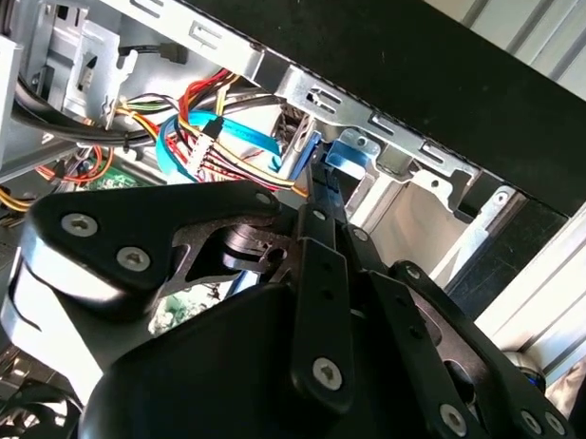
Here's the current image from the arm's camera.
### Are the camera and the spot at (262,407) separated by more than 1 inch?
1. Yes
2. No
1. Yes

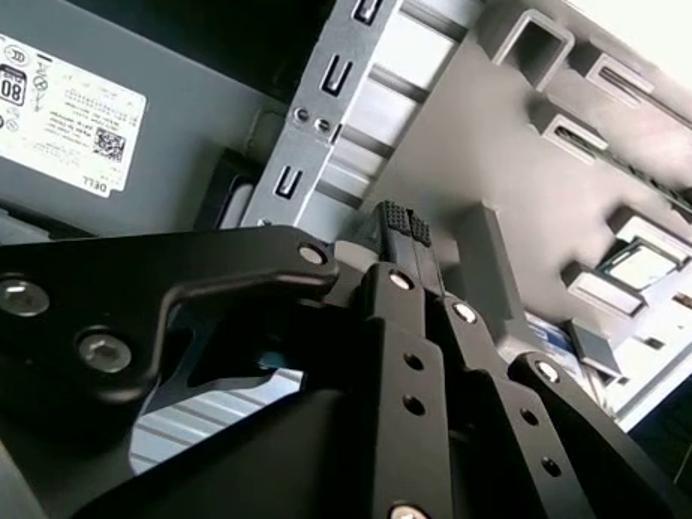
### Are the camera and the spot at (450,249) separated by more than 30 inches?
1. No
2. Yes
1. No

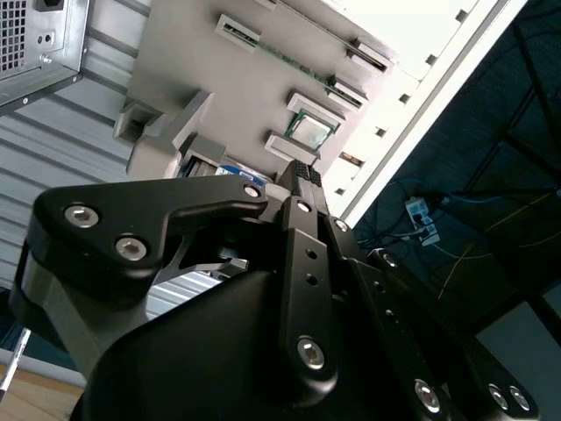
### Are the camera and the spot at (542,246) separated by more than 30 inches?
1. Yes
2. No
1. Yes

